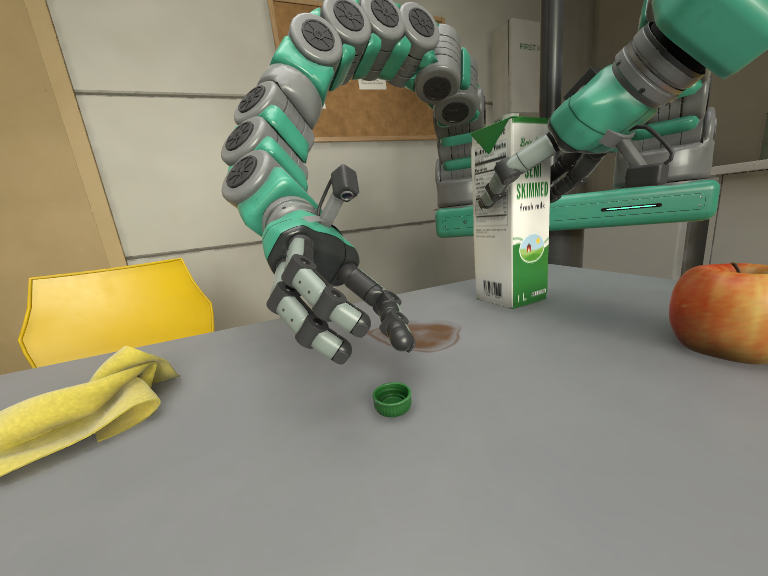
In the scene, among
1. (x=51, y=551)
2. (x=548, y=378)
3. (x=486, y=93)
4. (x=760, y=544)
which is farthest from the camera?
(x=486, y=93)

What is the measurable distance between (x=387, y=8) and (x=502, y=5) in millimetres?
1809

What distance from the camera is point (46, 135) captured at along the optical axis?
4.174 ft

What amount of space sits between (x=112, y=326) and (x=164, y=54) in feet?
3.788

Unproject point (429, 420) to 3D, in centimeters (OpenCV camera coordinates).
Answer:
(3.0, 8.6, 19.4)

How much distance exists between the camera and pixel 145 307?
86.9cm

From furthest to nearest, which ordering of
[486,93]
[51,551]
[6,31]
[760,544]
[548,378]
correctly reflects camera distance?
[486,93] → [6,31] → [548,378] → [51,551] → [760,544]

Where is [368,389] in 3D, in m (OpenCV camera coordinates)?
(-0.012, 0.080, 0.237)

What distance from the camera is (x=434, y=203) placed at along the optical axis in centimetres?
180.0

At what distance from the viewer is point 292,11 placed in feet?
4.447

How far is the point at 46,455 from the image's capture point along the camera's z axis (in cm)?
18.8

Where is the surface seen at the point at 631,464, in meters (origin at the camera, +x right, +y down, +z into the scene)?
(0.122, 0.087, 0.148)

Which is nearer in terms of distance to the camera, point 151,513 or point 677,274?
point 151,513

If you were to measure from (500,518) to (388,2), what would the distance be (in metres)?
0.699

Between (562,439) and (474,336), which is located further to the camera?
(474,336)

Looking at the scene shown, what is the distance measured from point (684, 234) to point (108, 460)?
6.083ft

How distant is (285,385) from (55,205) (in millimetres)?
1789

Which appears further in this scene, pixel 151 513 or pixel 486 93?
pixel 486 93

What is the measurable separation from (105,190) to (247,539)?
165.4cm

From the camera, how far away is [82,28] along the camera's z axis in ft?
3.742

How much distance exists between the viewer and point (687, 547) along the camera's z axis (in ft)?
0.367

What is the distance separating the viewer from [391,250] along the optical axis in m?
1.756

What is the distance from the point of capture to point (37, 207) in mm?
1303
